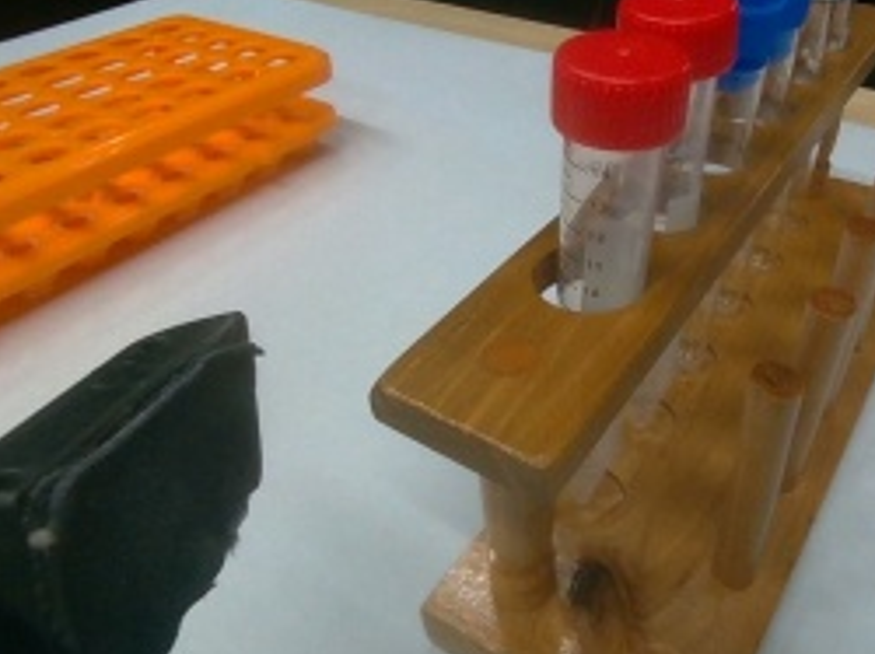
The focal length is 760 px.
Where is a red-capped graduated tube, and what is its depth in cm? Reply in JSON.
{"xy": [621, 71], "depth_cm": 10.8}
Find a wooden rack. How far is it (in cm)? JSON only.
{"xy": [607, 599], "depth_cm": 16.9}
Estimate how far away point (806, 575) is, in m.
0.19
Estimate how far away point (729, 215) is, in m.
0.16
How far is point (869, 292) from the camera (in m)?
0.18
